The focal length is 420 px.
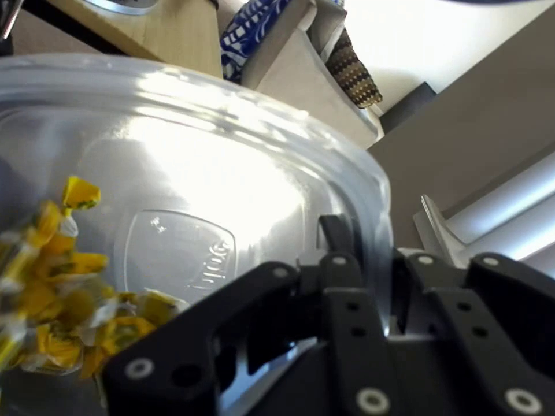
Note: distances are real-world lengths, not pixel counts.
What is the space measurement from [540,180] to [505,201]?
62 millimetres

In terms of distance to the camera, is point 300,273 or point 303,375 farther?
point 300,273

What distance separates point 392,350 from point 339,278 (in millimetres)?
31

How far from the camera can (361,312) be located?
0.096 m

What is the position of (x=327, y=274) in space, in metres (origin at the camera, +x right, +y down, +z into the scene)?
(0.014, 0.019, 0.122)

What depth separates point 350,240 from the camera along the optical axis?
14.8 centimetres

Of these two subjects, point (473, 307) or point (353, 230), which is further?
point (353, 230)

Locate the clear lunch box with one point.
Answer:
(158, 242)

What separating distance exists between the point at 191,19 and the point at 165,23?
121 mm

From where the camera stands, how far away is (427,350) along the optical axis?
9.3 centimetres

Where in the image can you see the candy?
(39, 297)

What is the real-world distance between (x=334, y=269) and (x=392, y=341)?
0.107 ft

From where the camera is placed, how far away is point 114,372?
82 millimetres

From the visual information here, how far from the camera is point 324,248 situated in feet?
0.500

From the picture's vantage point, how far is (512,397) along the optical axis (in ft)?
0.231

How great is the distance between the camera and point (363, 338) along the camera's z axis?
87 millimetres

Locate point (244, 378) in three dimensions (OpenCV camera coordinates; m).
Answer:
(-0.008, 0.044, 0.108)

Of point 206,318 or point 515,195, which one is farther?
point 515,195

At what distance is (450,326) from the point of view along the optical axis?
0.301ft
